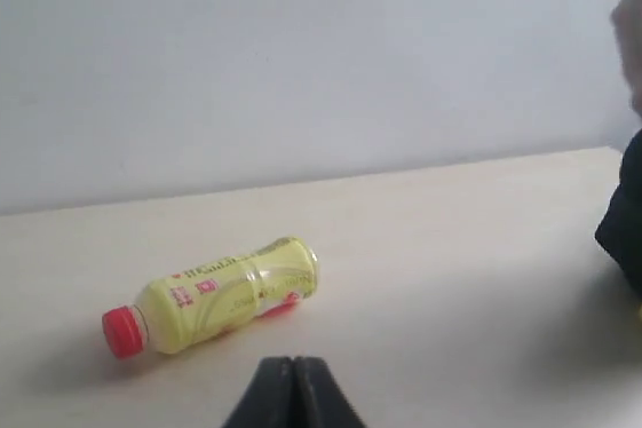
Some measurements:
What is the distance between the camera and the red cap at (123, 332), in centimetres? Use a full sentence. The distance from the camera to the red cap at (123, 332) is 45.1 centimetres.
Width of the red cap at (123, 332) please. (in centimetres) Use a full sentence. To fit around the red cap at (123, 332), the fingers should spread 2.9 centimetres.
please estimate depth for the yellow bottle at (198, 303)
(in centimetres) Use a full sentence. The camera sees the yellow bottle at (198, 303) at a depth of 47.1 centimetres.
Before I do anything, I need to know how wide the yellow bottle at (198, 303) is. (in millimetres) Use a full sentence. The breadth of the yellow bottle at (198, 303) is about 63 millimetres.
